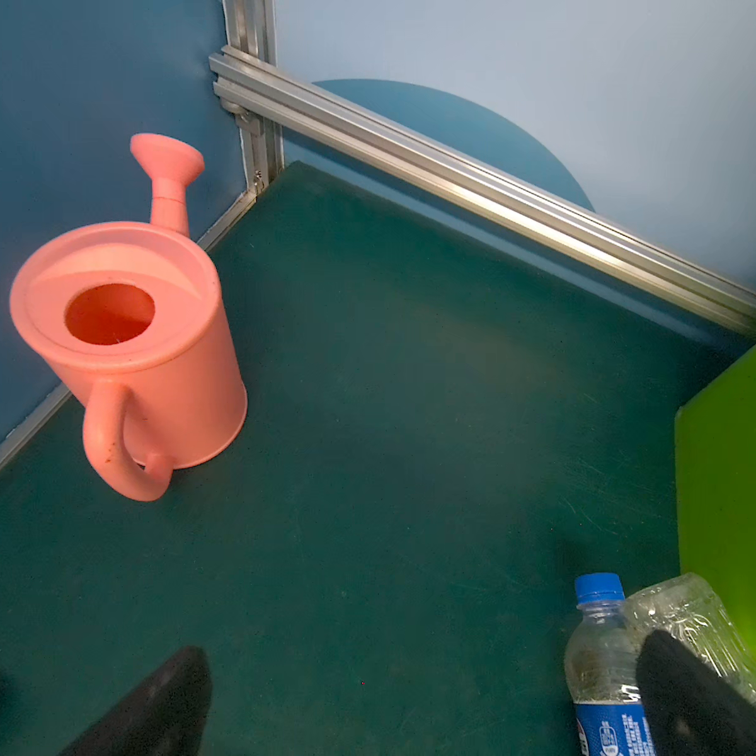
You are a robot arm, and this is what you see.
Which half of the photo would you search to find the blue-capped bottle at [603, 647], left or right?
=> right
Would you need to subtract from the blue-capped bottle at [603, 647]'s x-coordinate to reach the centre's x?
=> yes
